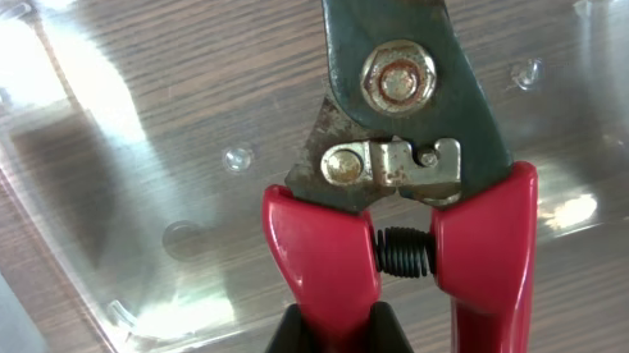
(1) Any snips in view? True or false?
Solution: True
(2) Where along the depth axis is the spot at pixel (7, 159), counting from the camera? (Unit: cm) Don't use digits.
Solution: Seventeen centimetres
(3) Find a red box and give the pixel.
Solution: No red box visible
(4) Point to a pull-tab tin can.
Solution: Not in the image
